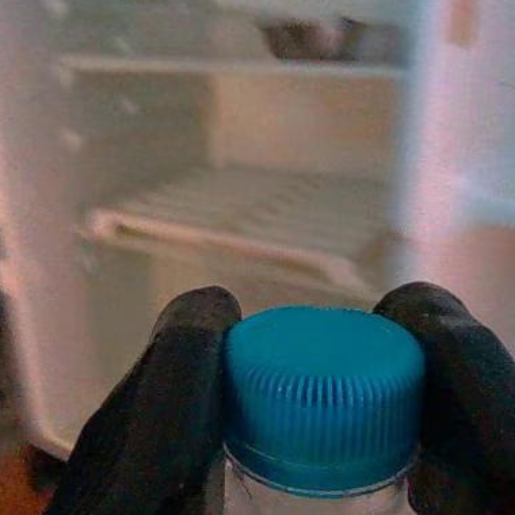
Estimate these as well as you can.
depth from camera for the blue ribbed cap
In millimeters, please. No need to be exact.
68 mm
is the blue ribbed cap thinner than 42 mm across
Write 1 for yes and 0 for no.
1
